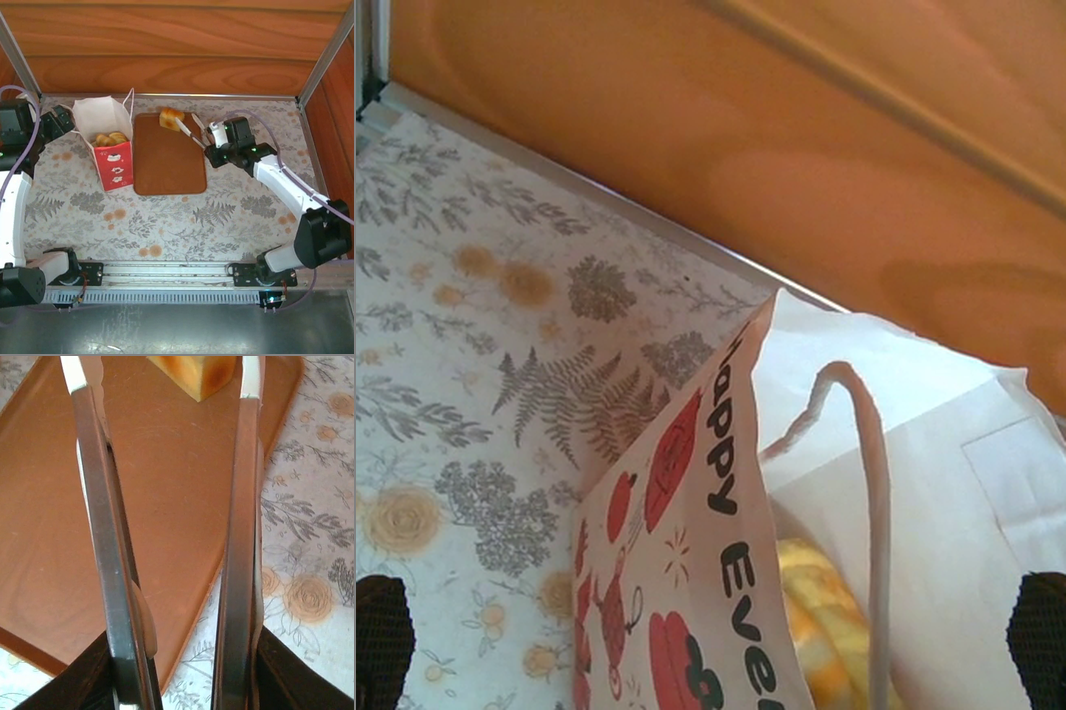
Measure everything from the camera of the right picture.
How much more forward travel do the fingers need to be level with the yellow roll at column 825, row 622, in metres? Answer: 0.152 m
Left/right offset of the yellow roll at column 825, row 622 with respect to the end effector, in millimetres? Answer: right: 58 mm
